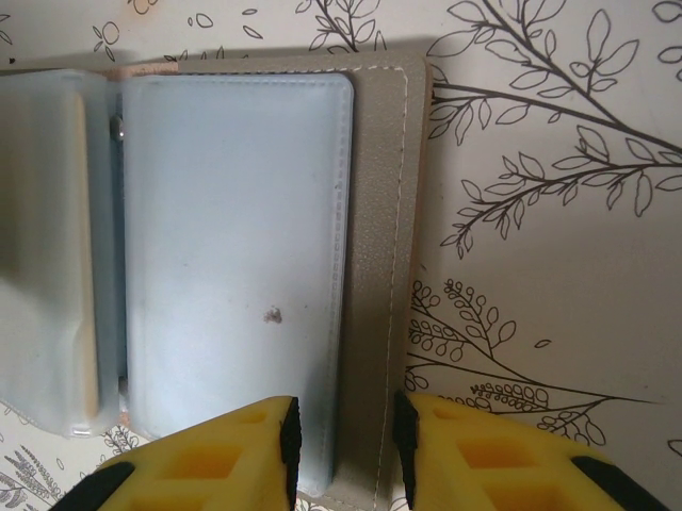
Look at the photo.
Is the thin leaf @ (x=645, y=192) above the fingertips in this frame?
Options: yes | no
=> yes
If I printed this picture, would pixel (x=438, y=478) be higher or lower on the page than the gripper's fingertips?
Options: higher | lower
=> lower
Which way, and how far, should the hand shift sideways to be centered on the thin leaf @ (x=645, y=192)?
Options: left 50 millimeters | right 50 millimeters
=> right 50 millimeters
